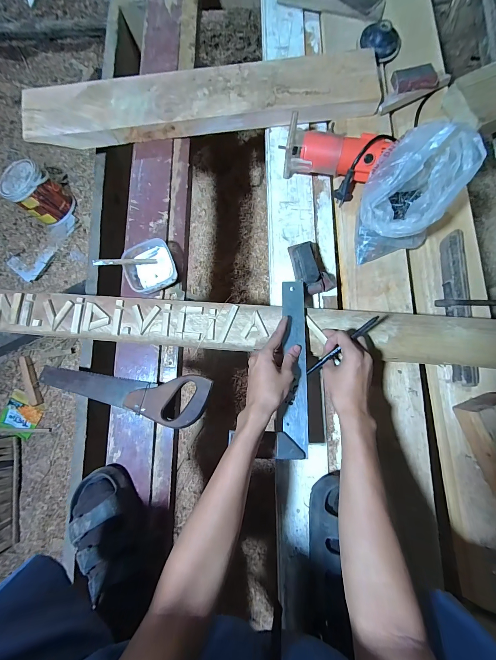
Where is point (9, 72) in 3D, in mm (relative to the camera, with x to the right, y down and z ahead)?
(-1316, -1420, 1557)

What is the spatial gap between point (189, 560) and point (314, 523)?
24.6 cm

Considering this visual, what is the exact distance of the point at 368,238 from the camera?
1.809 feet

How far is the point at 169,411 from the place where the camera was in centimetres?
52.7

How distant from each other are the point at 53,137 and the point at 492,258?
1.450 metres

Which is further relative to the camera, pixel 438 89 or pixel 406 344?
pixel 438 89

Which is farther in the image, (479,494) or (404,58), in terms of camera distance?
(404,58)

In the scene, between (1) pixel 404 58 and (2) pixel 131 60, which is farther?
(2) pixel 131 60

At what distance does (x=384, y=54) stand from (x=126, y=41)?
28.39 inches

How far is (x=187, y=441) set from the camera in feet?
3.307

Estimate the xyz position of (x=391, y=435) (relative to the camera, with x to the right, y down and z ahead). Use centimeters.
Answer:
(26.8, 19.6, 52.6)

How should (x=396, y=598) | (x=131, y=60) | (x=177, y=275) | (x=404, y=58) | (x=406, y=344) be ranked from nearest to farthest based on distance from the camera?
(x=396, y=598) → (x=406, y=344) → (x=177, y=275) → (x=404, y=58) → (x=131, y=60)

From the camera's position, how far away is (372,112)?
0.612 meters

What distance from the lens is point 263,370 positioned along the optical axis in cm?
42.8

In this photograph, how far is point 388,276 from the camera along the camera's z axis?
557 millimetres

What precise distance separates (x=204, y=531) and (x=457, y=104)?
0.872 meters

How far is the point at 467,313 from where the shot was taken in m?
0.524

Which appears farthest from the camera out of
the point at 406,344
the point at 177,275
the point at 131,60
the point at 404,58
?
the point at 131,60

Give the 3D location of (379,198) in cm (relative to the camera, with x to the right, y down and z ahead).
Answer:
(23.6, -23.5, 50.6)

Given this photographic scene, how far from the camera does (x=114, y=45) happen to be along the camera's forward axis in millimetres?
747

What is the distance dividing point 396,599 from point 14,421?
1.452 metres

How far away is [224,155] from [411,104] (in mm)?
715

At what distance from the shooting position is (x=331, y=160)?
1.773 ft
